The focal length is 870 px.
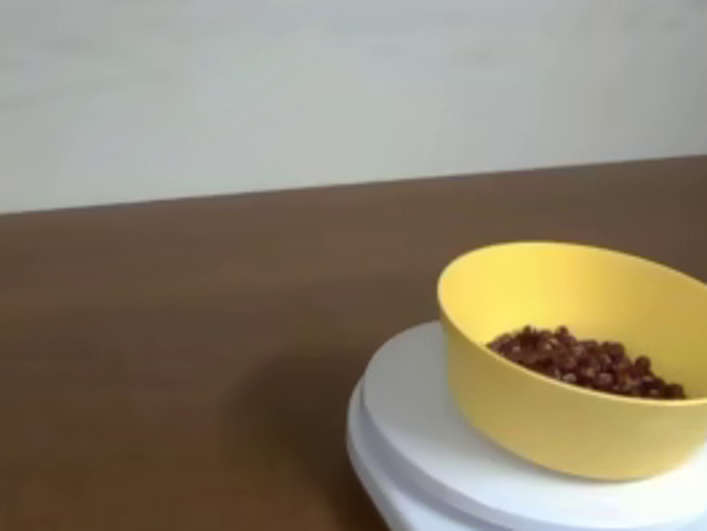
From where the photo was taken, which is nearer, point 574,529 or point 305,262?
point 574,529

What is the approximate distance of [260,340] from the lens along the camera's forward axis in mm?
471

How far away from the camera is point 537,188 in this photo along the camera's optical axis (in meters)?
0.713

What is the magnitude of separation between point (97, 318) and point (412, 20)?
12.89 inches

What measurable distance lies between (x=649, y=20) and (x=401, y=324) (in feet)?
1.240

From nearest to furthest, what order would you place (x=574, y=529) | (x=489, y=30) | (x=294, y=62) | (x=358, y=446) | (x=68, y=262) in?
1. (x=574, y=529)
2. (x=358, y=446)
3. (x=68, y=262)
4. (x=294, y=62)
5. (x=489, y=30)

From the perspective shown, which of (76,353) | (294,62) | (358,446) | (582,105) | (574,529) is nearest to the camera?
(574,529)

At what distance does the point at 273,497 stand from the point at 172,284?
0.639 feet

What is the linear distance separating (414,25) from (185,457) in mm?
396

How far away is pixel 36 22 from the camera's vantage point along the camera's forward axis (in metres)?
0.542

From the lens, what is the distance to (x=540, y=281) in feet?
1.341

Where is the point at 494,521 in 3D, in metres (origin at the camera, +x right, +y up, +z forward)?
(0.050, -0.093, 0.322)

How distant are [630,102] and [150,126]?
0.398m

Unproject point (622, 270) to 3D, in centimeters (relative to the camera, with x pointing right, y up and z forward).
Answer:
(11.4, -0.3, 40.5)

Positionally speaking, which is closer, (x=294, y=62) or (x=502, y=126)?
(x=294, y=62)

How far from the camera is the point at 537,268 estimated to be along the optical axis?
0.407 meters

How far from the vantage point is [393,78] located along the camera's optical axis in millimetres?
664

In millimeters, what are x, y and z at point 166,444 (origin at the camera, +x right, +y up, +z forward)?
(-85, -81, 383)

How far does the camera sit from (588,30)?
2.345 feet

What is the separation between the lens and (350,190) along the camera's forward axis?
67.5cm

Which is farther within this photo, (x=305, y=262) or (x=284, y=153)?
(x=284, y=153)

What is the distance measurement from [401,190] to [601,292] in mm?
293

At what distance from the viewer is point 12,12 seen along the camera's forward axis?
53.3cm
